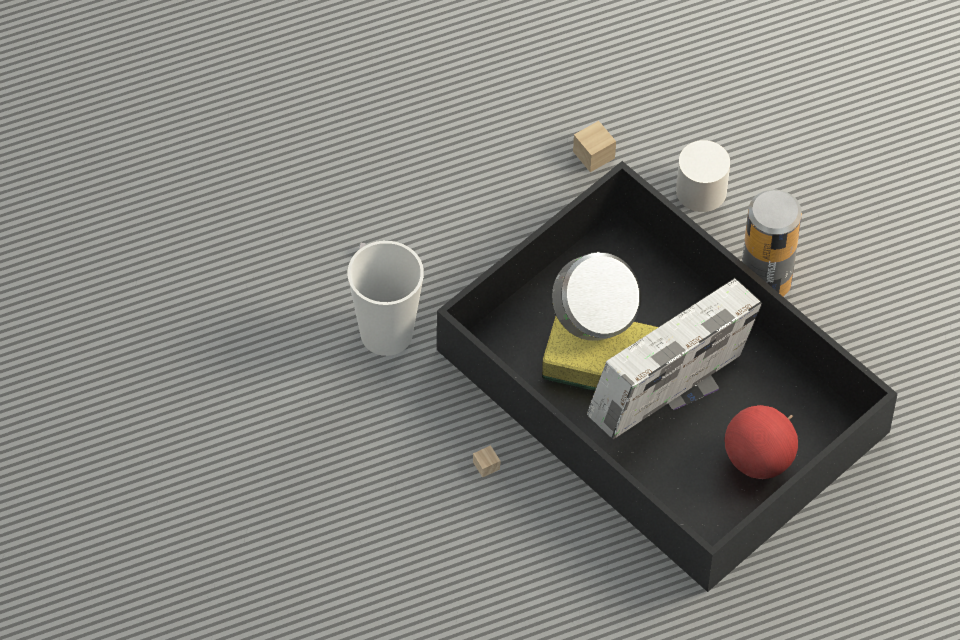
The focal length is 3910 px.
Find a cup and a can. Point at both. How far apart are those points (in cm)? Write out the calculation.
Cup: pixel (386, 295), depth ≈ 393.1 cm
Can: pixel (772, 238), depth ≈ 386.4 cm
Offset in the image plane ≈ 38.7 cm
Depth offset = 393.1 − 386.4 = 6.7 cm
Total distance = √(offset in the image plane² + depth offset²) = √(38.7² + 6.7²) = 39.3 cm
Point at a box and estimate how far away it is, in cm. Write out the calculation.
Location: (673, 358)
Edges: (587, 414), (759, 301)
Size in pixels = √((759 − 587)² + (414 − 301)²) = 206 px
Actual size ≈ 20.7 cm
Distance = focal length × actual size ÷ size in pixels = 3910 × 20.7 ÷ 206 = 392.9 cm
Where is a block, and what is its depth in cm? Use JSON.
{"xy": [486, 461], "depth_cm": 384.7}
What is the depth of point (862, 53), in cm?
413.4
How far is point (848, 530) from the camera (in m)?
3.830
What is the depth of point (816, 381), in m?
3.916
